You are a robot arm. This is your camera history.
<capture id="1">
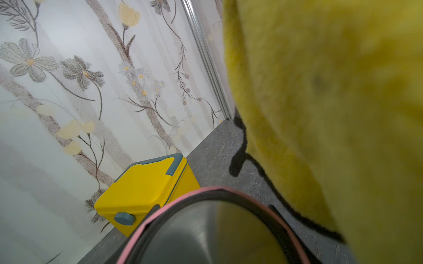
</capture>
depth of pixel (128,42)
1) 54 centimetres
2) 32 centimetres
1)
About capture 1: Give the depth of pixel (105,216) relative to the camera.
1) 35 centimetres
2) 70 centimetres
1)
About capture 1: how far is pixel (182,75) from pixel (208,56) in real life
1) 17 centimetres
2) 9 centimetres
1)
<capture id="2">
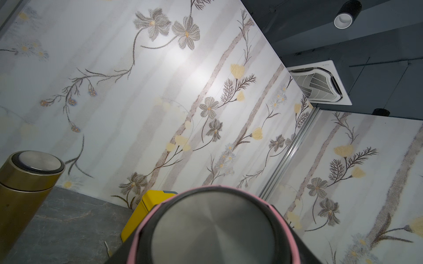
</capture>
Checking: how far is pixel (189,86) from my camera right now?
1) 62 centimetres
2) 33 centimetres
1)
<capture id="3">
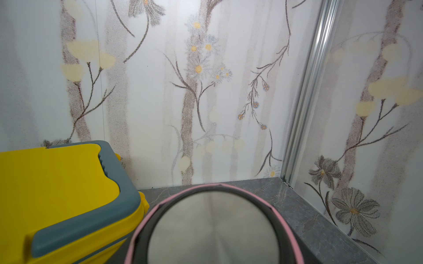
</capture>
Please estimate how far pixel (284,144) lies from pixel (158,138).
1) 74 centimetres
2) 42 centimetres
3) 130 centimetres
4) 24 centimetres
2)
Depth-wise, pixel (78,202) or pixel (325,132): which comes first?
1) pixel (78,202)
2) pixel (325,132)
1)
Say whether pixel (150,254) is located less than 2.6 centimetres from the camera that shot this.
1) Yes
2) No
2)
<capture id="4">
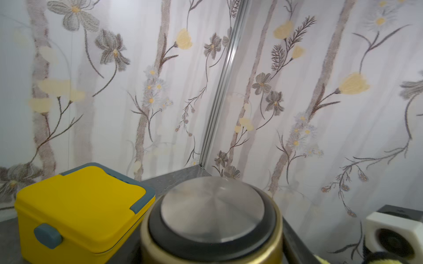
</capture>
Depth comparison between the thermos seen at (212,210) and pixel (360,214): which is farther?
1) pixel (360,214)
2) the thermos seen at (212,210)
1)
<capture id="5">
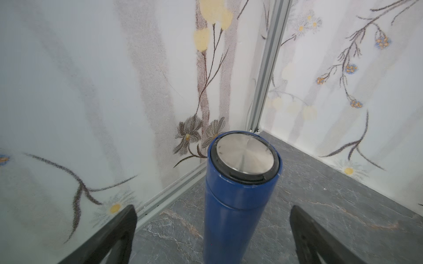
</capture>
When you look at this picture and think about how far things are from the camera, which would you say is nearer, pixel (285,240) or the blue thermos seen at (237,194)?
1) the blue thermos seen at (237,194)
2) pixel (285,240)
1)
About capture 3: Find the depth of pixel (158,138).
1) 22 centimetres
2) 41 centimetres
2)
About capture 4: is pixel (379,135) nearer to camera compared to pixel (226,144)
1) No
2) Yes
2)
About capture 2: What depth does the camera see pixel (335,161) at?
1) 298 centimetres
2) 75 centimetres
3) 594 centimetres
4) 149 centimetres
2)
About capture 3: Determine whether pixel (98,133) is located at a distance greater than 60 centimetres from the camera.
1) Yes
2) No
2)
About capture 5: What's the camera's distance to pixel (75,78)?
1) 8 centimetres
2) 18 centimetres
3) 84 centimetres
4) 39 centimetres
2)
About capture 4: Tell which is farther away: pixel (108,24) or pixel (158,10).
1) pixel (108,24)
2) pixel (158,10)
2)
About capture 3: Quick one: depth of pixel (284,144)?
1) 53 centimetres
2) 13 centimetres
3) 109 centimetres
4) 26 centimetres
1)
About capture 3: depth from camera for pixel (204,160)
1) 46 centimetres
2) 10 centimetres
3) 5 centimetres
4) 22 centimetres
1)
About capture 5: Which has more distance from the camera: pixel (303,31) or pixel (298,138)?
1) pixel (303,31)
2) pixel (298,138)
2)
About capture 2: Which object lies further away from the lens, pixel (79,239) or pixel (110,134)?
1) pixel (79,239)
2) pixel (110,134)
2)
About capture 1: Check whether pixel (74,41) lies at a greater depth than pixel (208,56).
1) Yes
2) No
2)
